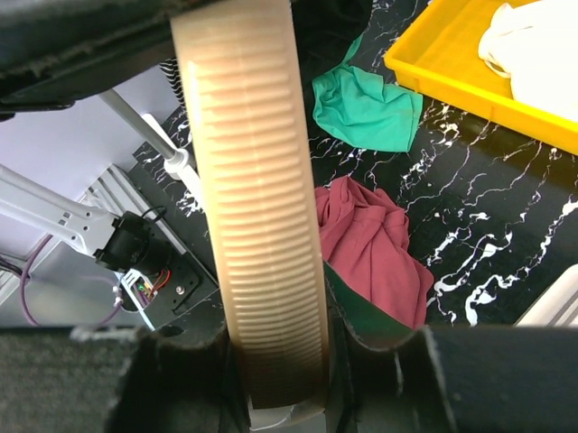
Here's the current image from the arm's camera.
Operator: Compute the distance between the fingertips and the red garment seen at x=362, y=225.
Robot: 0.32 m
